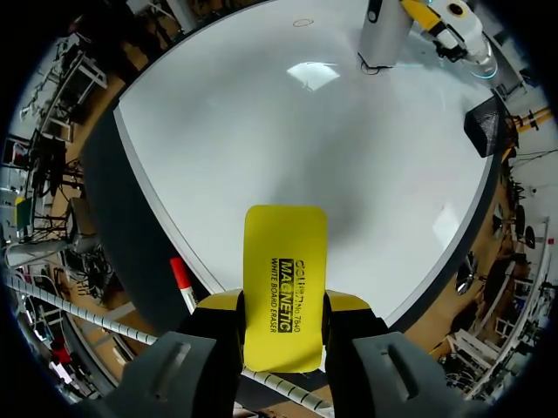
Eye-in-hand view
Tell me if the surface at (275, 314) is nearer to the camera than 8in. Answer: yes
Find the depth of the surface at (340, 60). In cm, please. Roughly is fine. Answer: roughly 19cm
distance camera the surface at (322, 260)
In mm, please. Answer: roughly 96mm
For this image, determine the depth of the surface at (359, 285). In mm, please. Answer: roughly 176mm
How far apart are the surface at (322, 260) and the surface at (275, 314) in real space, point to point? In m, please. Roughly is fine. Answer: roughly 0.04m
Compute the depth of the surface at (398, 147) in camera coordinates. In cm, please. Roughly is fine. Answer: roughly 18cm
